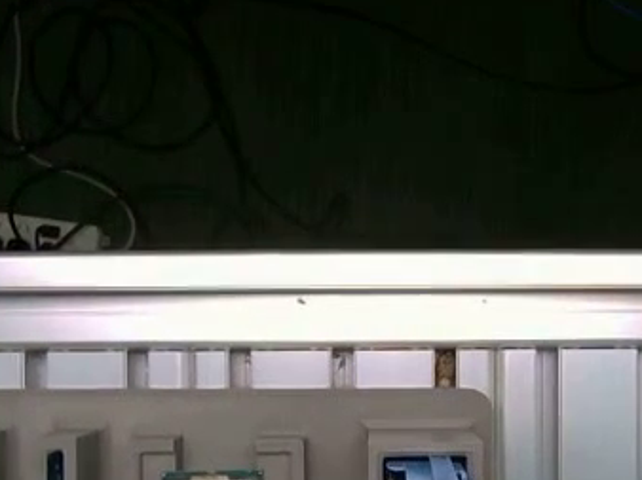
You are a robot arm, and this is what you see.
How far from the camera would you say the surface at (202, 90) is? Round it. About 118 cm.
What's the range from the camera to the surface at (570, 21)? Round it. About 114 cm.
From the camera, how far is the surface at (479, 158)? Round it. About 114 cm.
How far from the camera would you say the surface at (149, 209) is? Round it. About 117 cm.
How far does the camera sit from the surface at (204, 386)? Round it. About 29 cm.
